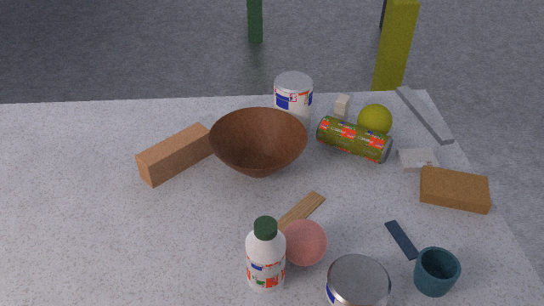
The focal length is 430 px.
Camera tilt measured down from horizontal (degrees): 42 degrees
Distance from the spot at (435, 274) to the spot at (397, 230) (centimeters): 9 centimetres
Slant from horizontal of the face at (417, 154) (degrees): 0 degrees
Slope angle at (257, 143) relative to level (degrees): 50 degrees
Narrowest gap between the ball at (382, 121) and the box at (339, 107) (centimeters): 3 centimetres
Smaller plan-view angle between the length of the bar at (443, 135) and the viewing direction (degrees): 15 degrees
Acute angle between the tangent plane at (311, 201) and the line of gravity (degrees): 90 degrees
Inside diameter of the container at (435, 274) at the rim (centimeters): 5 centimetres
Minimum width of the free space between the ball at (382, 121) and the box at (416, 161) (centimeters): 4 centimetres
